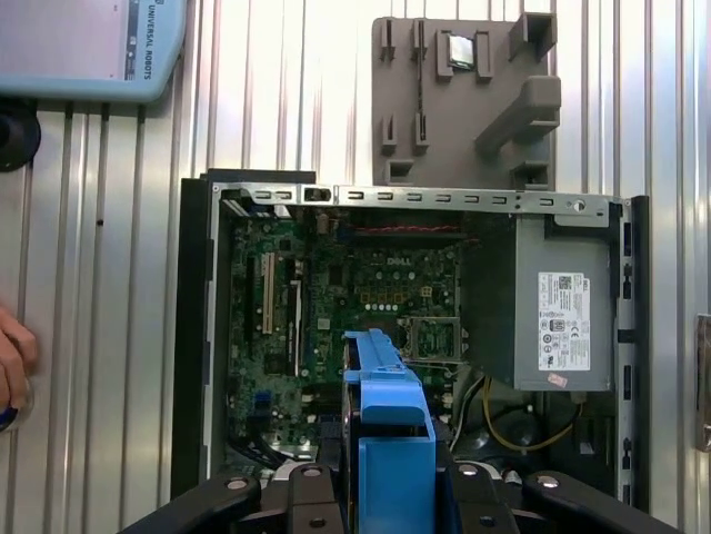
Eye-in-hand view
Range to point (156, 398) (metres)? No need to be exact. 0.48 metres
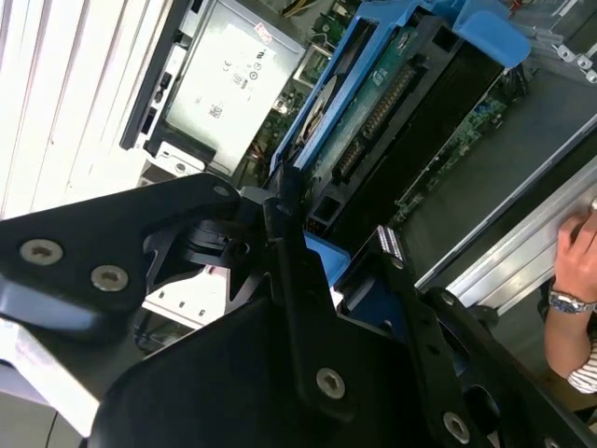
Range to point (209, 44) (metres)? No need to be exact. 0.30 metres
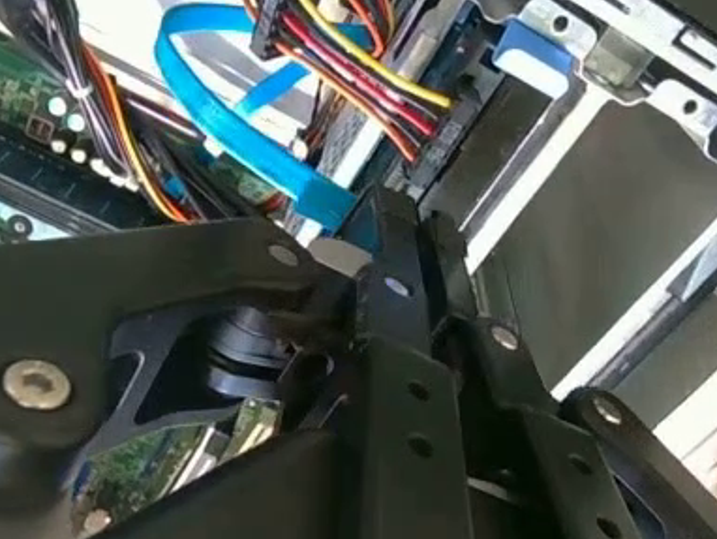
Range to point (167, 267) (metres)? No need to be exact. 0.10 metres
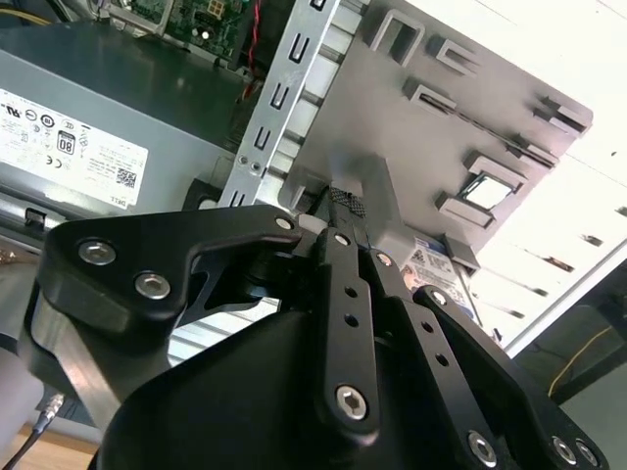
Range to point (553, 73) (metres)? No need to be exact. 0.32 metres
